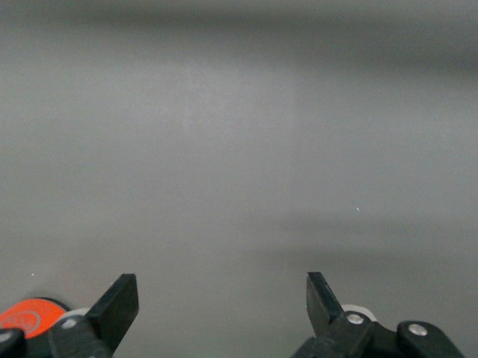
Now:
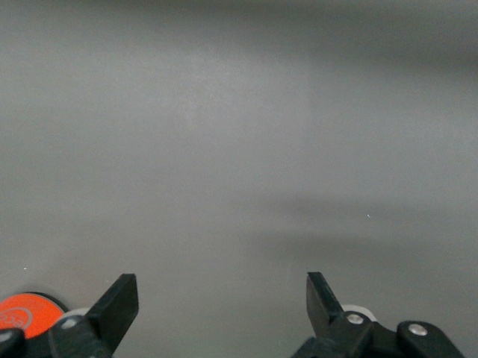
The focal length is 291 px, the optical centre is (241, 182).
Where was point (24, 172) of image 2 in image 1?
[32, 181]
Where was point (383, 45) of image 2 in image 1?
[362, 51]
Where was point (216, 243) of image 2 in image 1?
[214, 242]
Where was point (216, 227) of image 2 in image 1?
[214, 227]
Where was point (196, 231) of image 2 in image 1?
[195, 231]
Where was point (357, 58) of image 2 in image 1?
[338, 63]
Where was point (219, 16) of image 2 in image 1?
[211, 31]
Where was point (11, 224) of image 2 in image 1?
[19, 231]
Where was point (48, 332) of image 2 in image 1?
on the gripper
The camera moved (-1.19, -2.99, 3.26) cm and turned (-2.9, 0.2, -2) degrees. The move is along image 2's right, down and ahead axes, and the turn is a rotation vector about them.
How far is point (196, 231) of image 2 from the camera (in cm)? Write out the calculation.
Same point in image 1: (195, 231)
Lens distortion: small
Corrected for the turn = (195, 231) rotated by (2.9, -0.2, 2) degrees = (193, 214)
Shift in y = 214 − 231 = -17 px
Pixels from centre = 214 − 182 = 32 px
Depth = (focal length × move down − pixels from centre × move ahead) ÷ shift = (291 × (-2.99) − 32 × 3.26) ÷ (-17) = (-870.09 − 104.32) ÷ (-17) = -974.41 ÷ (-17) = 57.3 cm
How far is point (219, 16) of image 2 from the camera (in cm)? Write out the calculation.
Same point in image 1: (211, 31)
Lens distortion: small
Corrected for the turn = (211, 31) rotated by (2.9, -0.2, 2) degrees = (215, 11)
Shift in y = 11 − 16 = -5 px, too small to triangulate
Depth by eye ≈ 50.5 cm
